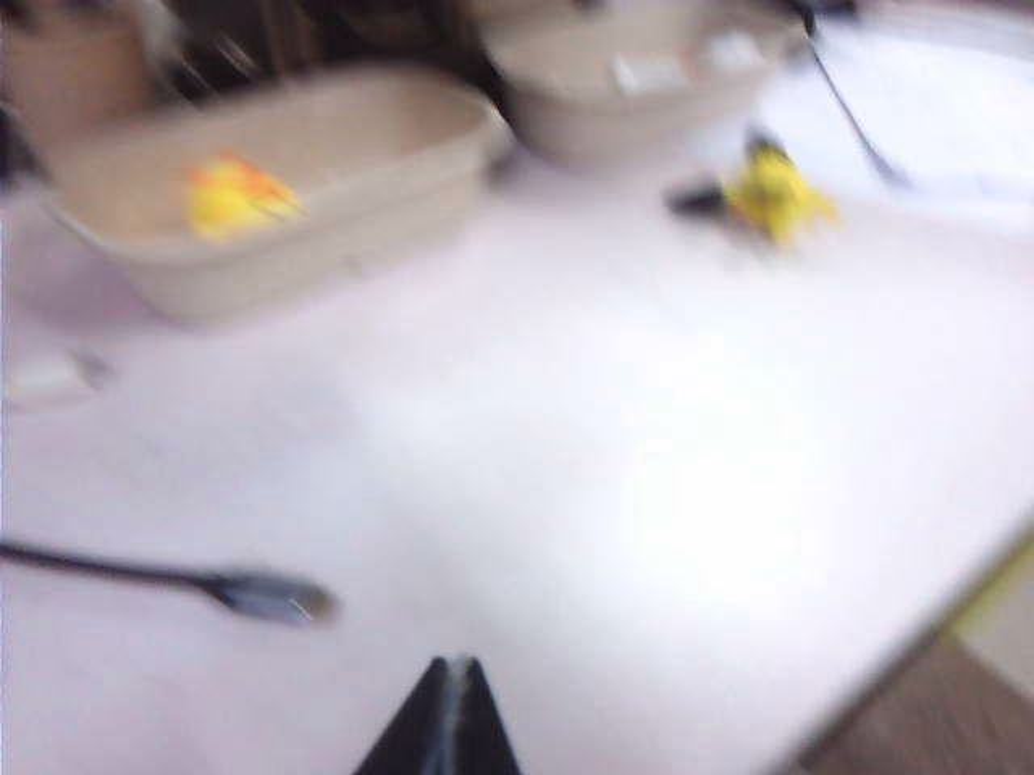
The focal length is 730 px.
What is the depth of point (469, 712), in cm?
8.5
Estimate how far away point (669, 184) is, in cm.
38.9
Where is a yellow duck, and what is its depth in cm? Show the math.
Position in the image: (235, 197)
Edges: (187, 207), (275, 179)
Size in the image = √((275 - 187)² + (207 - 179)²) = 92 px
Actual size ≈ 3.7 cm
Depth = focal length · actual size / size in the image = 730 · 3.7 / 92 = 29.4 cm
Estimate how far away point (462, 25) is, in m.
0.396
